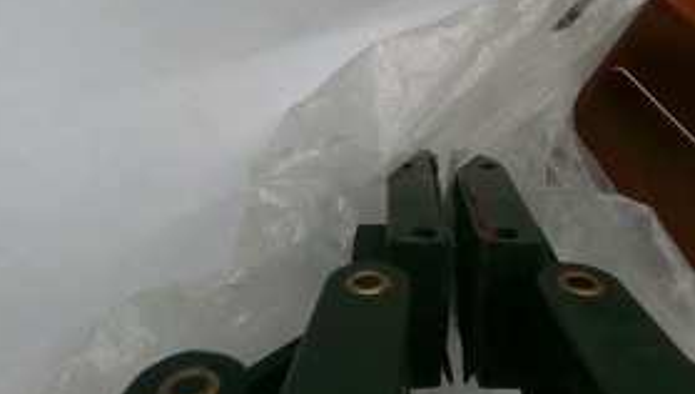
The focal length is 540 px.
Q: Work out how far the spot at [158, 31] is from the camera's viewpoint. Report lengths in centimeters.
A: 13.2
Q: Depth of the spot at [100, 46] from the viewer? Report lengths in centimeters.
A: 12.9
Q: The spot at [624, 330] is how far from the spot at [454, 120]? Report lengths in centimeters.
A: 5.5
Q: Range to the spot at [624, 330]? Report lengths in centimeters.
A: 5.7
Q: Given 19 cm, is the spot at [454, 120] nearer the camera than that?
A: Yes
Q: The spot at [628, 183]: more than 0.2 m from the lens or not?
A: No
